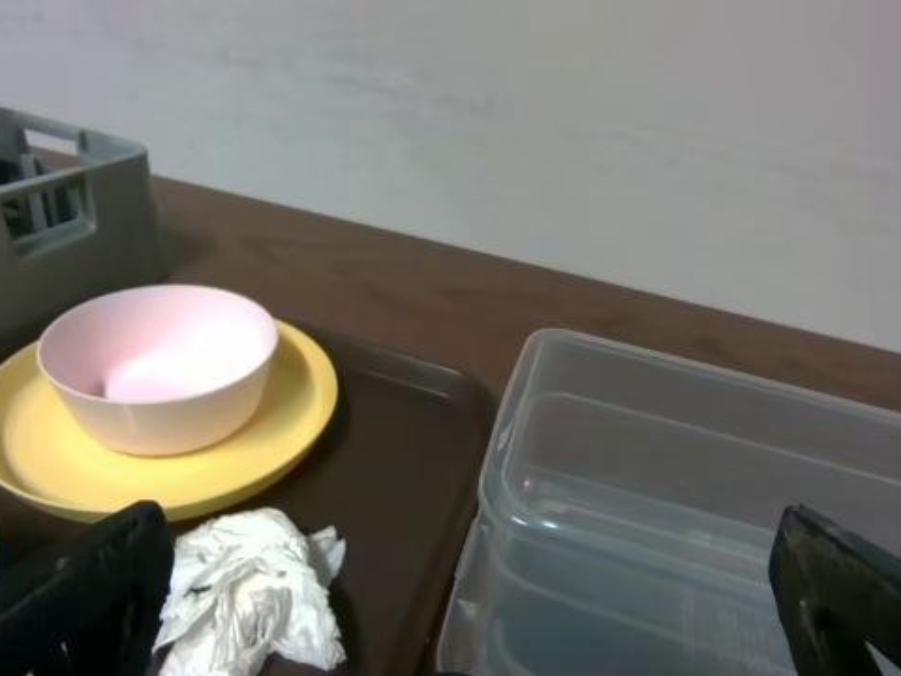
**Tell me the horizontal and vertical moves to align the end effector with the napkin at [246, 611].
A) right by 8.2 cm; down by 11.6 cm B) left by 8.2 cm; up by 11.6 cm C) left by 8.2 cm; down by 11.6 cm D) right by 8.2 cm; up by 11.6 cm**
C

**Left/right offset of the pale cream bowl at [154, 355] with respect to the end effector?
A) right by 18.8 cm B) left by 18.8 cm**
B

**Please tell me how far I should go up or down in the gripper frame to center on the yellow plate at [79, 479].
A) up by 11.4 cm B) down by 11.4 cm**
B

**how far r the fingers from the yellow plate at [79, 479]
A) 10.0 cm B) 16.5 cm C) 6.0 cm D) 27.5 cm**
D

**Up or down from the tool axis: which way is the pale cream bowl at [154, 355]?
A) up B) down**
B

